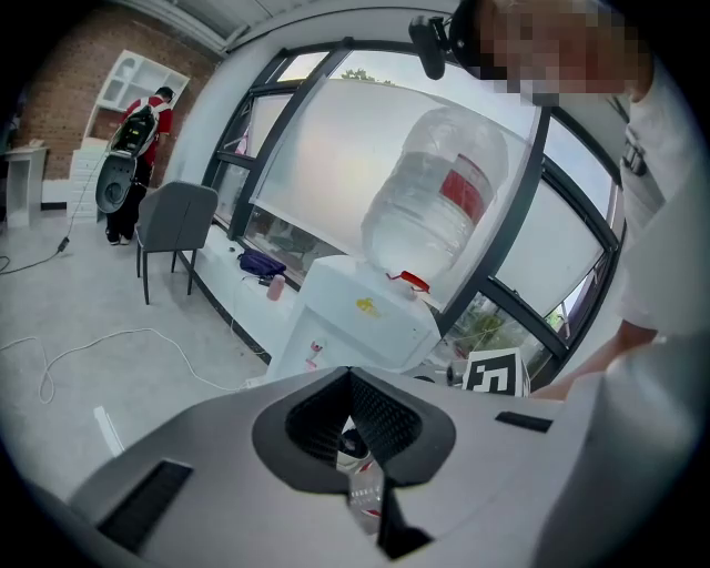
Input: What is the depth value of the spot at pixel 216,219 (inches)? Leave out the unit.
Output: 52.6
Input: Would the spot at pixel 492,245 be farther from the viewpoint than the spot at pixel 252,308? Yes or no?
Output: No
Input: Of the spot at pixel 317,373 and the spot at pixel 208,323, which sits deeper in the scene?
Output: spot at pixel 208,323
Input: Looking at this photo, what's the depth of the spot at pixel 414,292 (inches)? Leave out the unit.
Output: 15.4
